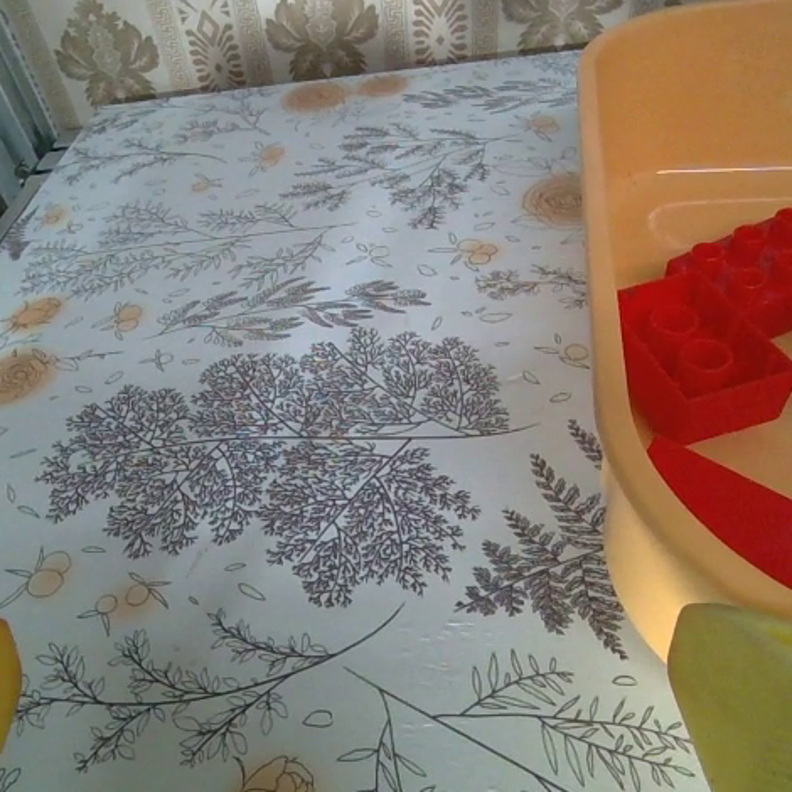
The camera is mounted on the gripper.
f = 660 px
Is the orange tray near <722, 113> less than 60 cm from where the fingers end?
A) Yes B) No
A

